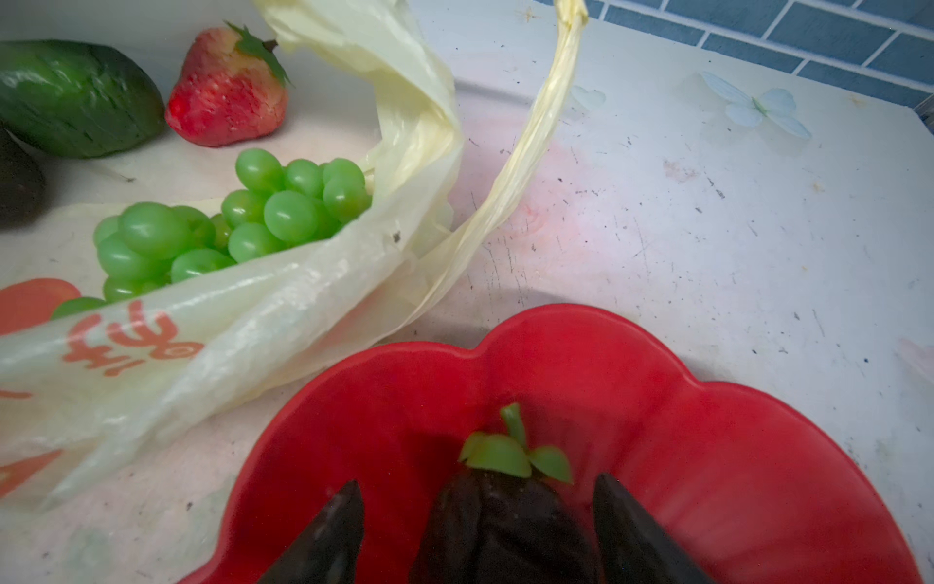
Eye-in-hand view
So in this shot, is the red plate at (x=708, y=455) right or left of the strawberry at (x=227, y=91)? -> right
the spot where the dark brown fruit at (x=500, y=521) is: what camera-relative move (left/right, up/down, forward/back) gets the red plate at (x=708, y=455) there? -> left: 0.09 m; down: 0.00 m; back: 0.04 m
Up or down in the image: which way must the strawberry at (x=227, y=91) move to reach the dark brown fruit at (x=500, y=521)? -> down
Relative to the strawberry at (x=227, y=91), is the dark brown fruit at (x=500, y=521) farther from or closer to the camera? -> closer
